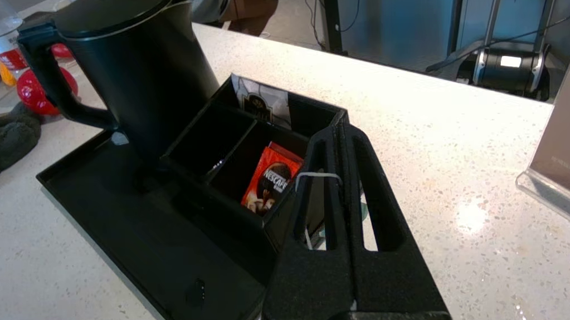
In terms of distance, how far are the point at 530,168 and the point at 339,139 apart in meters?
0.314

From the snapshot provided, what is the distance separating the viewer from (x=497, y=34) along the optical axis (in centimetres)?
112.1

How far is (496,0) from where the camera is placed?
97.7 cm

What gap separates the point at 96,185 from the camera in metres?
0.477

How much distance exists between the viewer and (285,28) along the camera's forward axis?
207.3 cm

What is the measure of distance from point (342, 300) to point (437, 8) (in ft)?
5.220

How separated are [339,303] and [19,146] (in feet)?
2.087

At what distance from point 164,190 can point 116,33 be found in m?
0.187

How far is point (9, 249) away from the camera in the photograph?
0.439 m

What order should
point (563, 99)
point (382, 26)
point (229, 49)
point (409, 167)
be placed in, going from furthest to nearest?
point (382, 26) > point (229, 49) > point (409, 167) > point (563, 99)

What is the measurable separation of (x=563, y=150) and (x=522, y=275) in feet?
0.378

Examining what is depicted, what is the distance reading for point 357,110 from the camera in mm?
457

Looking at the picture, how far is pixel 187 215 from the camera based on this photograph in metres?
0.406

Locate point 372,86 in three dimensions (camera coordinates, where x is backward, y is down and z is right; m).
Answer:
(-0.481, -0.101, 0.120)

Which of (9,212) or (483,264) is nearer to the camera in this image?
(483,264)

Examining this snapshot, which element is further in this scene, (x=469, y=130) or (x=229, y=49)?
(x=229, y=49)

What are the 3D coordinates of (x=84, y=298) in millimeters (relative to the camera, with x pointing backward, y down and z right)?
(-367, 137, -196)

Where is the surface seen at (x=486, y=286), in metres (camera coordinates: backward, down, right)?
(-0.283, 0.104, 0.165)

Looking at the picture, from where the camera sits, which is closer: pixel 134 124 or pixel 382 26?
pixel 134 124

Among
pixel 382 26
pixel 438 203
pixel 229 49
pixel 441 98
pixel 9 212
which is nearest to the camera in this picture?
pixel 438 203

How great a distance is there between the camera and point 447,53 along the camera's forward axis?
1.502m

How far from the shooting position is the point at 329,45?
1.548 m

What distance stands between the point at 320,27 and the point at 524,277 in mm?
1524
